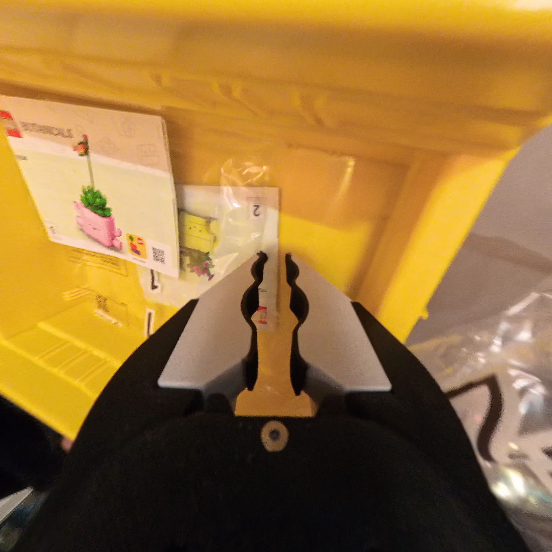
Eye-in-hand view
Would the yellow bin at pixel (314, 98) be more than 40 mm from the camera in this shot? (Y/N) Y
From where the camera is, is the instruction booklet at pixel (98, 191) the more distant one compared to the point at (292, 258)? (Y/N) Y
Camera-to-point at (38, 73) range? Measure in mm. The camera is 107 mm from the point at (38, 73).
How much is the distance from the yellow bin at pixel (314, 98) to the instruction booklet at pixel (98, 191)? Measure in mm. ~164 mm
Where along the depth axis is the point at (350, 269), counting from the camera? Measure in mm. Looks like 140 mm.
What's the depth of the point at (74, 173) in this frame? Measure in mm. Depth: 159 mm.
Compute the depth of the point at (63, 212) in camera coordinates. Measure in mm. I'd say 179 mm.
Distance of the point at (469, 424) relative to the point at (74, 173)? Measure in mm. About 322 mm apart.
